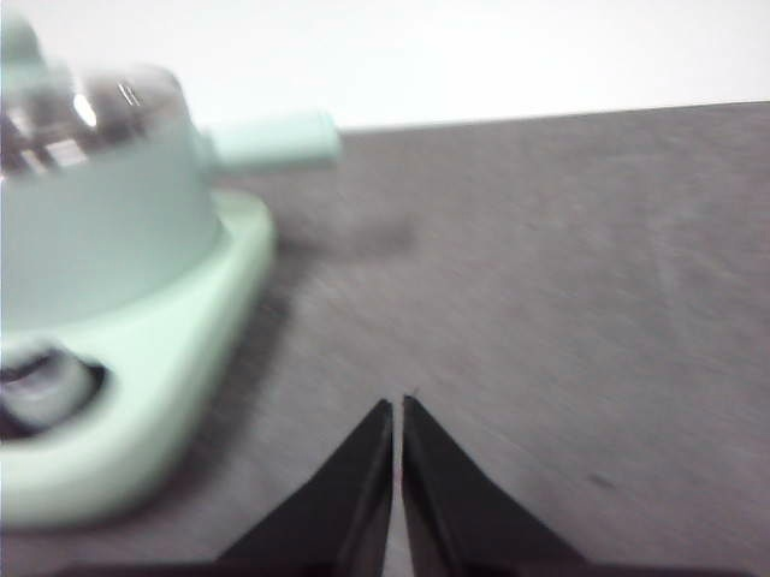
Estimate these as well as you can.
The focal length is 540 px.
fingertips to the steamer at pixel (102, 204), forward component along the tool axis only? No need to be exact. -> 16 centimeters
By how much, and which way, is the steamer at pixel (102, 204) off to the side of the gripper? No need to be exact. -> left by 14 centimeters
